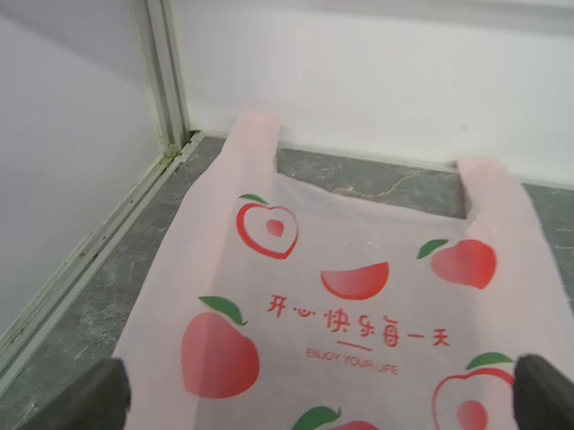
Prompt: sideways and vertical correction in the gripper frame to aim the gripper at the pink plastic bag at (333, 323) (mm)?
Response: right 24 millimetres, then down 170 millimetres

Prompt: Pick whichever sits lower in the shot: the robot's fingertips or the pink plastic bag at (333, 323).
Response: the robot's fingertips

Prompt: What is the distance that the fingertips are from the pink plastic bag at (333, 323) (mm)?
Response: about 243 millimetres

